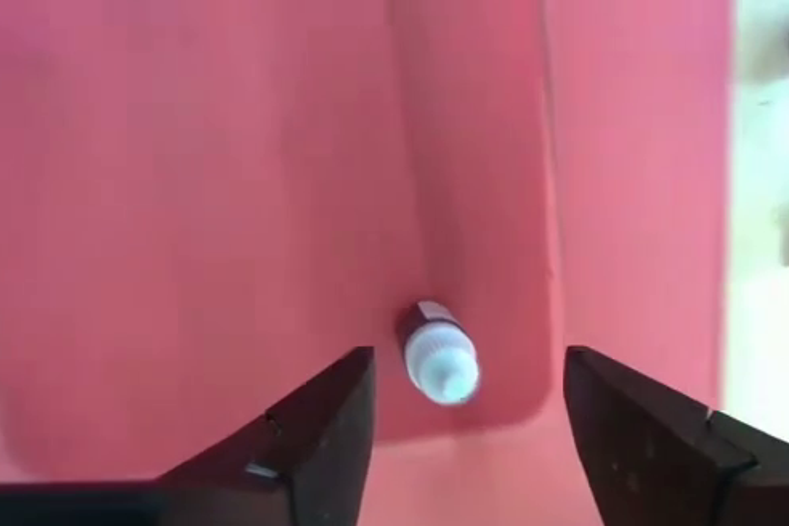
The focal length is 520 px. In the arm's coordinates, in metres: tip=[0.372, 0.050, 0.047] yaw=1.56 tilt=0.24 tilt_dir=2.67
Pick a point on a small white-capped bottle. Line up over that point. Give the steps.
Small white-capped bottle: at (440, 353)
Where the gripper would land: (471, 359)
Error right in the image: about -0.008 m
Error up in the image: about 0.002 m
Image right, in the arm's axes = (cos(yaw), sin(yaw)) = (cos(1.56), sin(1.56)) = (0.011, 1.000)
Image up, in the arm's axes = (-sin(yaw), cos(yaw)) = (-1.000, 0.011)
Move = error right * image right + error up * image up = -0.008 * (0.011, 1.000) + 0.002 * (-1.000, 0.011) = (-0.002, -0.008) m
Target = tip + move = (0.372, 0.050) + (-0.002, -0.008) = (0.370, 0.042) m
Distance to move = sqrt((-0.002)^2 + (-0.008)^2) = 0.008 m
Already lined up (within 0.02 m)? 0.008 < 0.02, so yes
